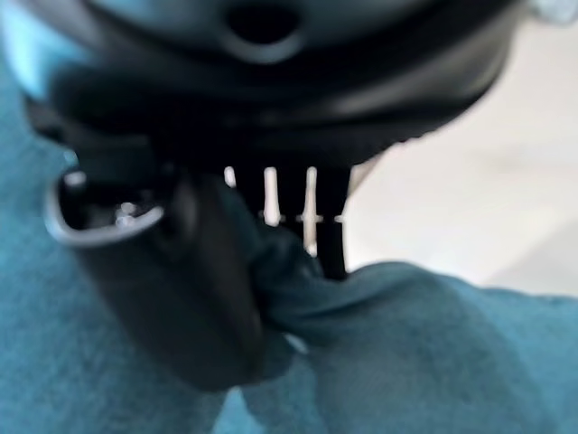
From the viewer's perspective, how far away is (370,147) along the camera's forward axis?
0.064 metres

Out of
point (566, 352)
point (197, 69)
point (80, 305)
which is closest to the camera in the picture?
point (197, 69)

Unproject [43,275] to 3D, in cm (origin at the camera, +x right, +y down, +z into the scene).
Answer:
(-6.0, 1.2, 6.7)

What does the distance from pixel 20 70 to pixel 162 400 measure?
7.7 centimetres

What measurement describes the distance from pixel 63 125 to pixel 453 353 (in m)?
0.114

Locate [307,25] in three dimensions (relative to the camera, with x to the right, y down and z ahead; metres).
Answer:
(0.003, -0.032, 0.043)

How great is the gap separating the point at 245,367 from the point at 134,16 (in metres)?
0.078

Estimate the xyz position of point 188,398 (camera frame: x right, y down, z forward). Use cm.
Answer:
(-2.7, 4.7, 7.4)

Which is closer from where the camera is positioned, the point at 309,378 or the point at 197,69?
the point at 197,69

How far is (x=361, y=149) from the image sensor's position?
64mm

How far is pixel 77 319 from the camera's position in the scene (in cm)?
6.5

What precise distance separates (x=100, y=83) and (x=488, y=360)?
0.118m

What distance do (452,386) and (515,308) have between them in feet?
0.136

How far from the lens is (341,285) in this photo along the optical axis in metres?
0.087

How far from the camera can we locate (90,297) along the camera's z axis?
0.221ft

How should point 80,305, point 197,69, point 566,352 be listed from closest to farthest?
1. point 197,69
2. point 80,305
3. point 566,352

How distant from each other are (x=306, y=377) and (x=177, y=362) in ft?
0.120

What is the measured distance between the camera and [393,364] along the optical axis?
8.0 centimetres

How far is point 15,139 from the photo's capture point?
0.072 metres

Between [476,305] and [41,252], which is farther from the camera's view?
[476,305]

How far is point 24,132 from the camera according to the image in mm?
73

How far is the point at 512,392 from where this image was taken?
78 mm

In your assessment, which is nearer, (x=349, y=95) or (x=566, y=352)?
(x=349, y=95)
